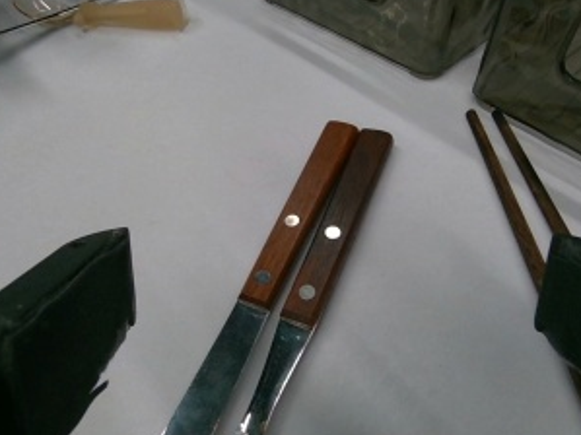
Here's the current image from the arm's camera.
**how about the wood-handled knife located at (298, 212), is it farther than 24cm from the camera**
No.

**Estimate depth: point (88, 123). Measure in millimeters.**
234

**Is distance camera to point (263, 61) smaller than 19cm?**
No.

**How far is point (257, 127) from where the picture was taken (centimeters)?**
21.7

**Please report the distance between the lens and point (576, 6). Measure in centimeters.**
15.0

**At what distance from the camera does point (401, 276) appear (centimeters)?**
15.9

